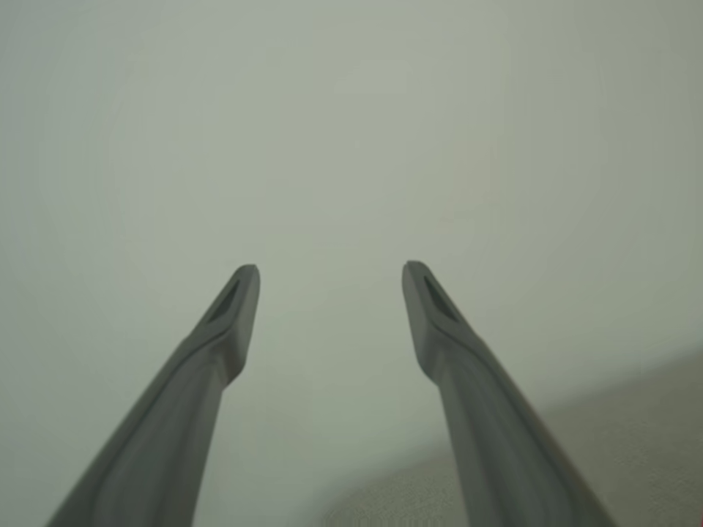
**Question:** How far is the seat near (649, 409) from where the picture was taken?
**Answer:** 14.5 in

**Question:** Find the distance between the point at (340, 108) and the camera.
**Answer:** 13.6 in

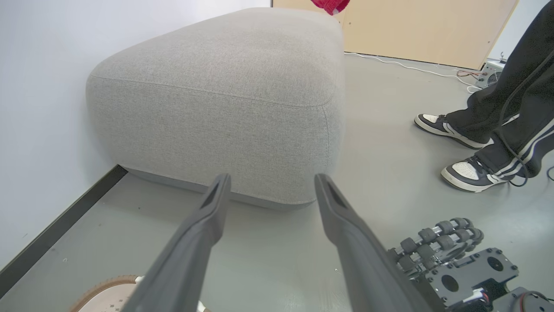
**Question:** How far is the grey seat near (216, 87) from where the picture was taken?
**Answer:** 14.3 in

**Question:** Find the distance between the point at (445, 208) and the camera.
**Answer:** 23.8 in

